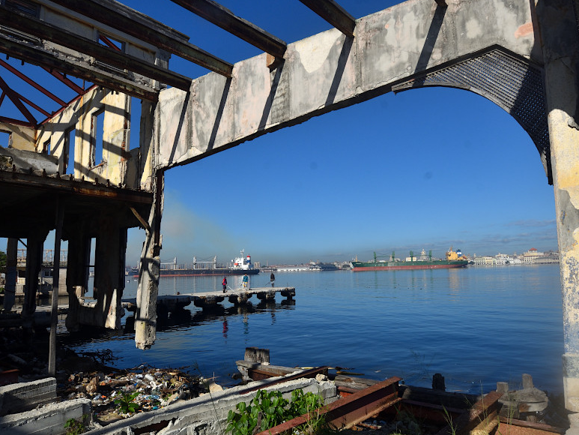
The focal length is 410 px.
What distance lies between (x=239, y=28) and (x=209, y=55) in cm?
167

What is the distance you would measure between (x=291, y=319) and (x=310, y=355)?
13685 millimetres

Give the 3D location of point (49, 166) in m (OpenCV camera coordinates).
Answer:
(-7.46, -1.59, 13.04)

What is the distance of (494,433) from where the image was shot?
4947 mm

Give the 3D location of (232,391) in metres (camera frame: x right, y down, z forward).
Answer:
(-0.87, 2.68, 6.34)

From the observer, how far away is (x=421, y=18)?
19.6 feet

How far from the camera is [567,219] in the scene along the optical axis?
450 centimetres

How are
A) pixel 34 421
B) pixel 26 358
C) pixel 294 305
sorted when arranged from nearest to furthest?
pixel 34 421 → pixel 26 358 → pixel 294 305

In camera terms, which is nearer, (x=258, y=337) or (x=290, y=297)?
(x=258, y=337)

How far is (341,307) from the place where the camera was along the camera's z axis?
1475 inches

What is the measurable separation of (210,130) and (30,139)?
13.2 meters

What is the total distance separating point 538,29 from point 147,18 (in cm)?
1021

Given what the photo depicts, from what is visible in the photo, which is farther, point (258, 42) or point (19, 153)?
point (19, 153)

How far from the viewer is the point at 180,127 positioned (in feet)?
31.6

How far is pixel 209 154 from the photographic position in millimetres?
8961

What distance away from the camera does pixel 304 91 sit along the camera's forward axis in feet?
23.5

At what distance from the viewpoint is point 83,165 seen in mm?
13326

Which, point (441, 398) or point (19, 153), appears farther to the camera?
point (19, 153)

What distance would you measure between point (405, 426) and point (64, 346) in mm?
17632

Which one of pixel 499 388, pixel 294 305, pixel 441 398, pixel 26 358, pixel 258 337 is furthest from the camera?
pixel 294 305

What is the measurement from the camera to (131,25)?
622 centimetres

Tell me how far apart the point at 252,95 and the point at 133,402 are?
6140 mm

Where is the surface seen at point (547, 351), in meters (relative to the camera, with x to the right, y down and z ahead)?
(10.72, 5.56, 16.75)
